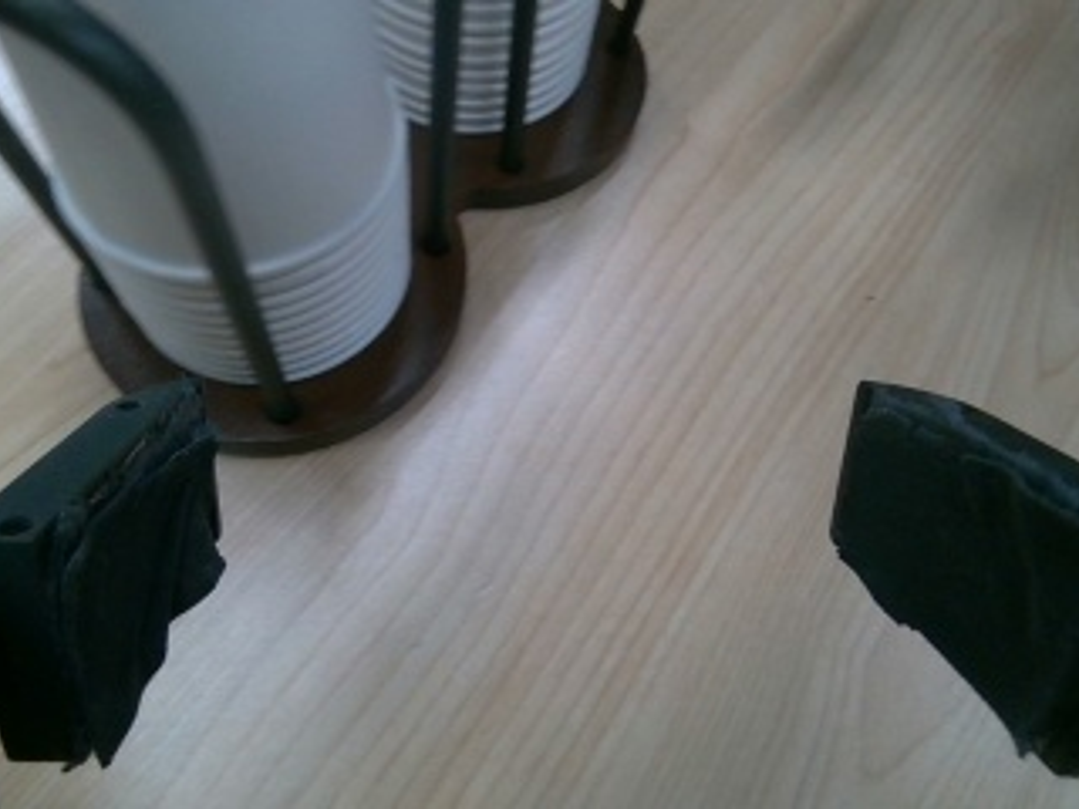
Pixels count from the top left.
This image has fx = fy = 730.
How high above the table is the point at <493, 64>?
0.038 m

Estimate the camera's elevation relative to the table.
0.182 m

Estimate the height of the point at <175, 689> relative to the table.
0.000 m

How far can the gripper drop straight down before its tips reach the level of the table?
0.076 m

